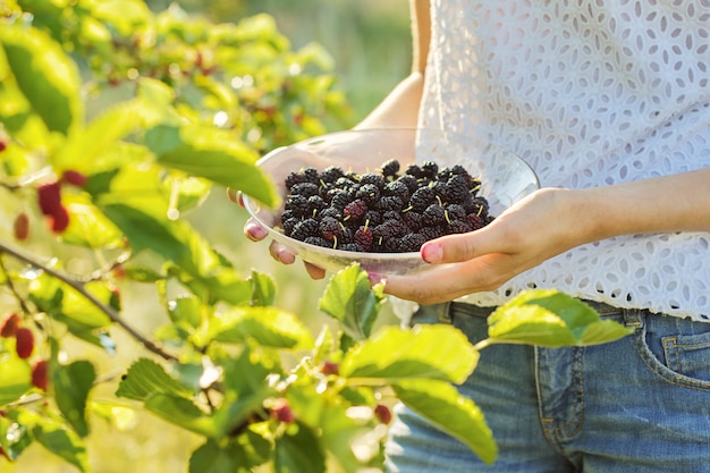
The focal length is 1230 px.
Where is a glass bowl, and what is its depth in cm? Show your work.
Pixel: (369, 158)
Edges: (244, 201), (527, 167)
Span in the image = sqrt((527 - 244)**2 + (201 - 167)**2) = 285 px
True span ~ 26.0 cm
Distance from the camera = focal length * true span / span in the image = 1230 * 26.0 / 285 = 112.2 cm
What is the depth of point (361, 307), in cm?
74.5
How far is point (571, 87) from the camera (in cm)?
103.8
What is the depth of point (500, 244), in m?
0.92
